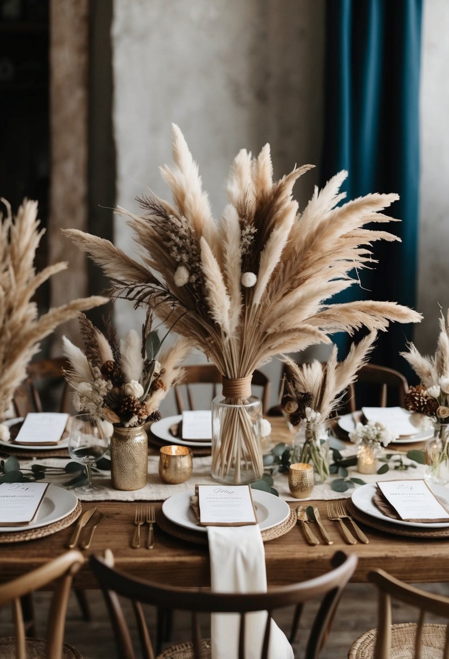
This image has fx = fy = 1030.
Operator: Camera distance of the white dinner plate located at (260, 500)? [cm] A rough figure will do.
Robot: Estimated at 221 centimeters.
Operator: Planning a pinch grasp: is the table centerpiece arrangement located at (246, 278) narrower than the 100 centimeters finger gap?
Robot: yes
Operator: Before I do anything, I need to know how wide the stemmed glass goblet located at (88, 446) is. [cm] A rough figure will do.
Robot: 9 centimeters
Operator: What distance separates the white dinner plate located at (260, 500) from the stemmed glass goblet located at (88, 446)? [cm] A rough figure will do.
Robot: Approximately 40 centimeters.
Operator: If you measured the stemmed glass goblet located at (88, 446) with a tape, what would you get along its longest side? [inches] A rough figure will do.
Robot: I make the stemmed glass goblet located at (88, 446) about 7 inches.
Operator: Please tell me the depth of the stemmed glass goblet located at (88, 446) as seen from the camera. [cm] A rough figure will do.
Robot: Estimated at 227 centimeters.
